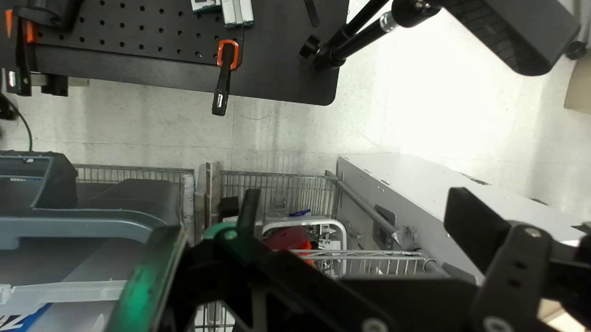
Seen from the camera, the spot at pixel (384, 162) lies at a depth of 1221 millimetres.
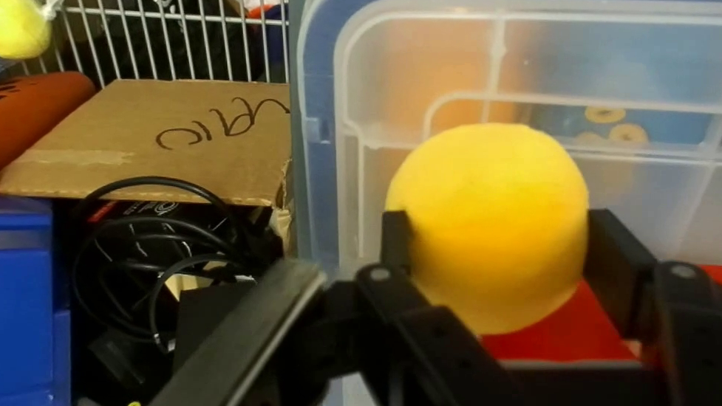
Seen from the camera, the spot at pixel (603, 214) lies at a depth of 153 millimetres.
